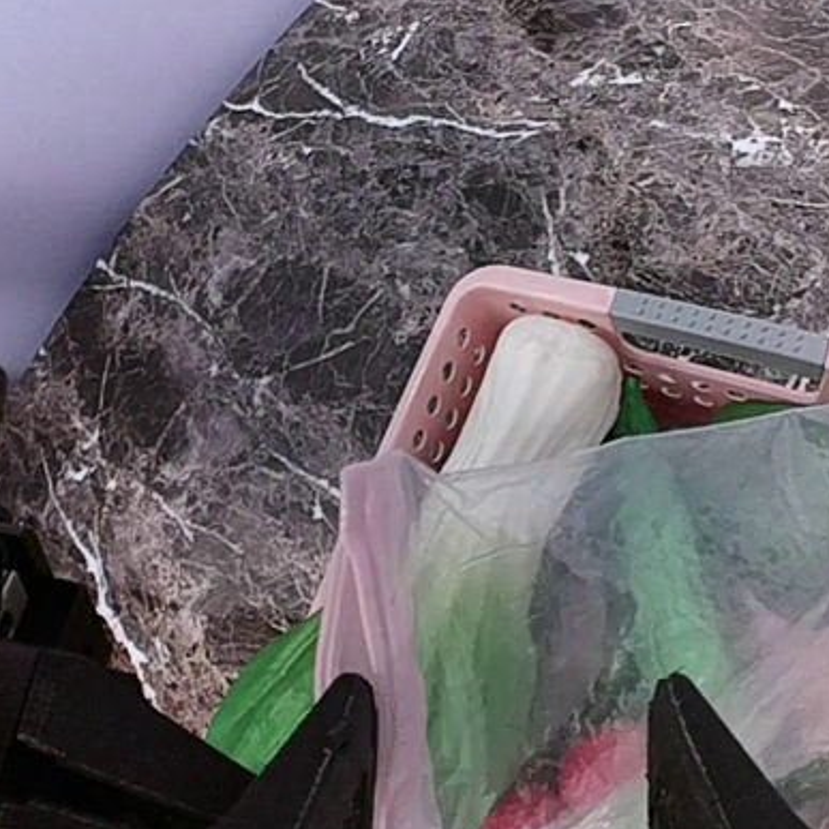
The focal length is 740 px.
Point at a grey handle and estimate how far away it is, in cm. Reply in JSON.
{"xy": [795, 352], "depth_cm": 23.6}
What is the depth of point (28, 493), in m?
0.44
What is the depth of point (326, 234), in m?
0.44
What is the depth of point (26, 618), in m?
0.11
